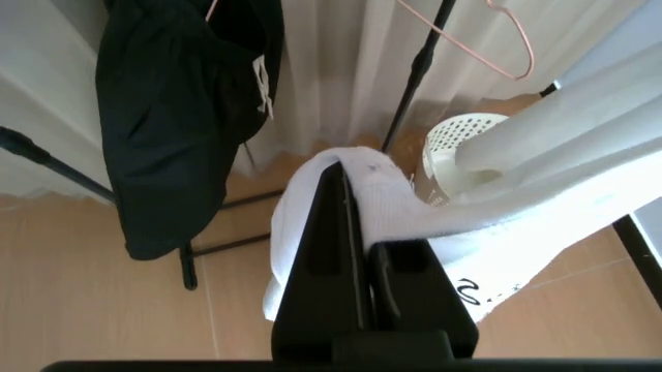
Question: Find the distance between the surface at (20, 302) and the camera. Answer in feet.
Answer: 4.1 feet

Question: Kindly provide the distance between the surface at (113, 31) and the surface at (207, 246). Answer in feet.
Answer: 3.6 feet

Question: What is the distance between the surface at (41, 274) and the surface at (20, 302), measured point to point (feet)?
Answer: 0.4 feet

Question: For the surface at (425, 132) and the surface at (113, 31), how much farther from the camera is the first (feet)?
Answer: 4.0 feet

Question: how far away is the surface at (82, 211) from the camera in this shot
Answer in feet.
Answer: 4.6 feet

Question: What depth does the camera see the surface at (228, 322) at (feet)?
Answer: 4.1 feet

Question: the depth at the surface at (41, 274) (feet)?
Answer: 4.2 feet

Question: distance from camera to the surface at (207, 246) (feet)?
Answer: 4.4 feet

